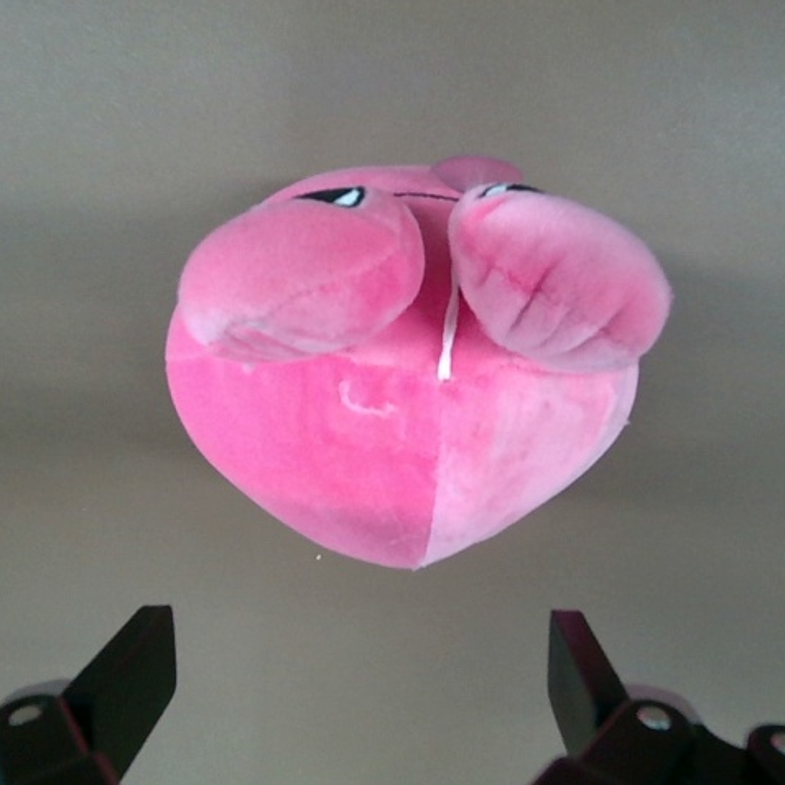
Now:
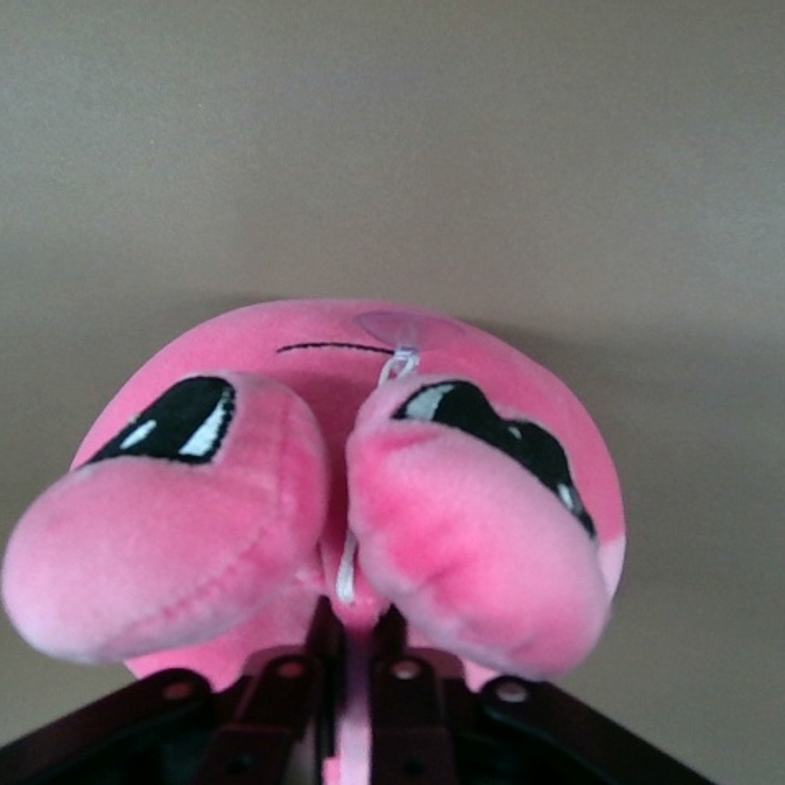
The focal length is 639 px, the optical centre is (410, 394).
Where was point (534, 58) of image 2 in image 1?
out of view
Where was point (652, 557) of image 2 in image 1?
[654, 403]
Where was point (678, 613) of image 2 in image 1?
[676, 452]
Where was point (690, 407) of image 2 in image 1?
[688, 268]
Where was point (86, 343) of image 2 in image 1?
[154, 226]
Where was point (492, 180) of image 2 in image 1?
[516, 63]
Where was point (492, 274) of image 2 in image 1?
[516, 151]
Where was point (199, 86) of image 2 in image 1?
out of view
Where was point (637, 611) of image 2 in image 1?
[641, 452]
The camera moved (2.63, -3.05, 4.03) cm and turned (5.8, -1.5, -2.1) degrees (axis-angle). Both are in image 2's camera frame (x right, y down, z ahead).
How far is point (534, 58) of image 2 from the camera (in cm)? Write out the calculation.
Match in image 1: out of view, so can't triangulate
Estimated depth ≈ 23.7 cm
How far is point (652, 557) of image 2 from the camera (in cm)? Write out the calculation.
Match in image 1: (654, 403)
Lens distortion: small
Without the rotation = (654, 403) rotated by (-5.8, 1.5, 2.1) degrees = (674, 478)
Disparity in y = 478 - 557 = -79 px
Pixels from centre = 478 - 394 = 84 px
Depth = (focal length * move down - pixels from centre * move ahead) / disparity = (639 * (-3.05) - 84 * 4.03) / (-79) = (-1948.95 - 338.52) / (-79) = -2287.47 / (-79) = 29.0 cm
